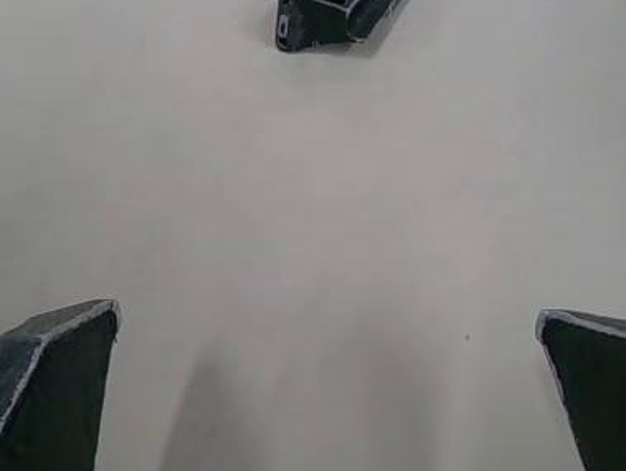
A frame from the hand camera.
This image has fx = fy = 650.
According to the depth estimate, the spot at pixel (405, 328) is 0.135 m from the camera.
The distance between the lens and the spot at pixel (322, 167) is 0.164 m.
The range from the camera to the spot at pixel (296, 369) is 0.131 m.
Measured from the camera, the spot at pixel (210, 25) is 0.198 m away.
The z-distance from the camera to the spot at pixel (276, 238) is 0.150 m.
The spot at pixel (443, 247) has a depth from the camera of 0.147 m.
